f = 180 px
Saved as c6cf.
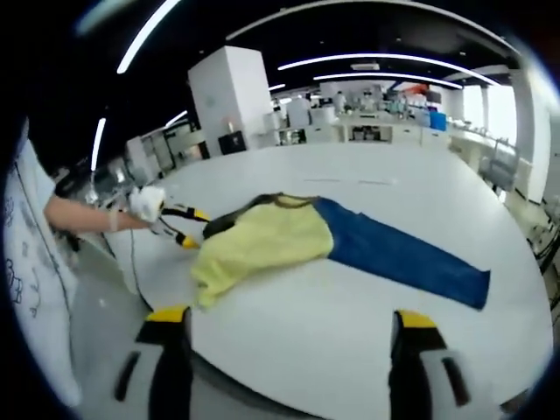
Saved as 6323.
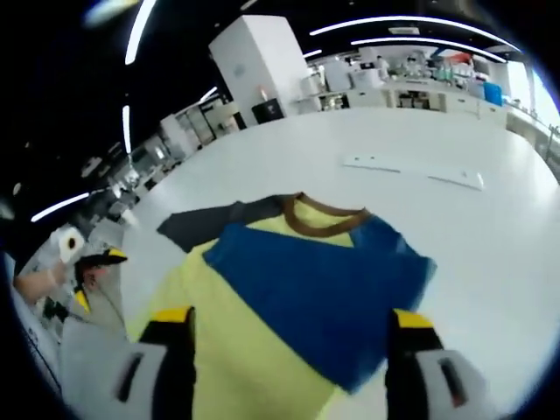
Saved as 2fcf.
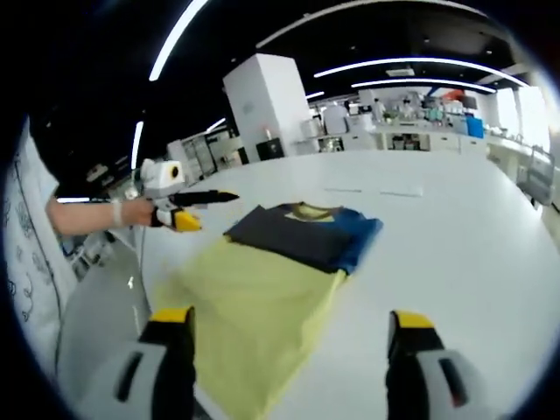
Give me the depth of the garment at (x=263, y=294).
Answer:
0.9 ft
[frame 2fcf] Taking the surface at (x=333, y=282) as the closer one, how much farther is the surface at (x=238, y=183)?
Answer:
2.5 ft
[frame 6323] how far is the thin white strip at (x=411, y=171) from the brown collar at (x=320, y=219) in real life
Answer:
0.7 ft
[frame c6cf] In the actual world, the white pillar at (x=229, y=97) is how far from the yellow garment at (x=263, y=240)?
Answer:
9.7 ft
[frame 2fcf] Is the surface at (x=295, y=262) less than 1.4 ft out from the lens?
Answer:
yep
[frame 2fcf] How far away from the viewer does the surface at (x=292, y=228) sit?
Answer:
1.3 ft
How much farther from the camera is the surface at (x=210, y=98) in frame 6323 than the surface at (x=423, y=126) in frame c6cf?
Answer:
9.5 ft
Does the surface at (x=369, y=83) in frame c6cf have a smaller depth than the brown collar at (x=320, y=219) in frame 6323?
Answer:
nope
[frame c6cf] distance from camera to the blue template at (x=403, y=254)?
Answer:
0.9 ft
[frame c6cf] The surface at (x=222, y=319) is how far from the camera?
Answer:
0.8 ft
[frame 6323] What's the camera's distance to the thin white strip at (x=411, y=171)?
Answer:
0.9 ft
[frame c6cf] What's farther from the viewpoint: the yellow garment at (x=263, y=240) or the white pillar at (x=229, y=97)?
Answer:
the white pillar
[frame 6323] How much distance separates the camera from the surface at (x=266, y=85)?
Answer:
6.8 ft
